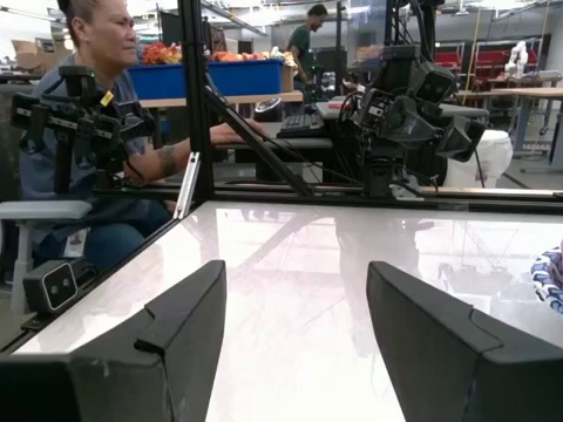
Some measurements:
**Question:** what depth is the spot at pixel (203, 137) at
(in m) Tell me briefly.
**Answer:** The spot at pixel (203, 137) has a depth from the camera of 0.757 meters.

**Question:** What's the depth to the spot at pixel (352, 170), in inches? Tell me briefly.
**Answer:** Relative to the camera, the spot at pixel (352, 170) sits at a depth of 40.1 inches.

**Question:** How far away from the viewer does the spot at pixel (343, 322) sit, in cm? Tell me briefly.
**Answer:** The range from the camera to the spot at pixel (343, 322) is 40.8 centimeters.

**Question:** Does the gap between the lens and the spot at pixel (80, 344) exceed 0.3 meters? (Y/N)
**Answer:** Y.

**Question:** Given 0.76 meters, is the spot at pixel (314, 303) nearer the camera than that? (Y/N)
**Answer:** Y.

